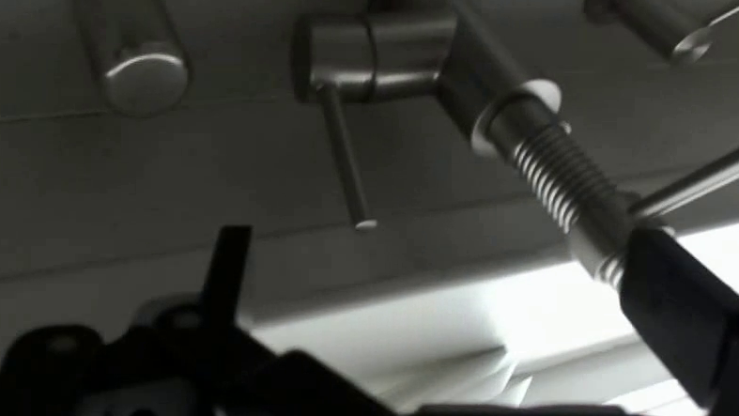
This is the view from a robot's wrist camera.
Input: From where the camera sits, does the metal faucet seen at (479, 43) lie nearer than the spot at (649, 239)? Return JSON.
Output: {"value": false}
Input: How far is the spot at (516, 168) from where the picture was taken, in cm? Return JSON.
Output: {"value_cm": 31.9}
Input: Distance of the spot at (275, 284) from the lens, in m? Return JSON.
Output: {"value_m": 0.318}
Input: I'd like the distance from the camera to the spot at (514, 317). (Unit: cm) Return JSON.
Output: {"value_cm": 35.8}
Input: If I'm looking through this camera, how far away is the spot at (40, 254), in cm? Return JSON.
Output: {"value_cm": 29.4}
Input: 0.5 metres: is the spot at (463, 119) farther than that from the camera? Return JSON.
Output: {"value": false}
